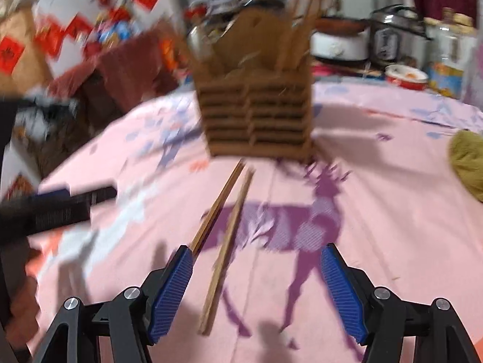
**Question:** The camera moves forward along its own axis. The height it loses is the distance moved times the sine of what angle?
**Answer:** 39°

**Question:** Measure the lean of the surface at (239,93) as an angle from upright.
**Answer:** 3°

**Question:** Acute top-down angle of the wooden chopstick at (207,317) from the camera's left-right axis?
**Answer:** 73°

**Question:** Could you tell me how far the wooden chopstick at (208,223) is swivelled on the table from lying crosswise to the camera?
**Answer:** 71°

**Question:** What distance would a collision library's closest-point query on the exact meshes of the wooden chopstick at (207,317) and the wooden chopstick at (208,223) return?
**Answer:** 0.6 inches

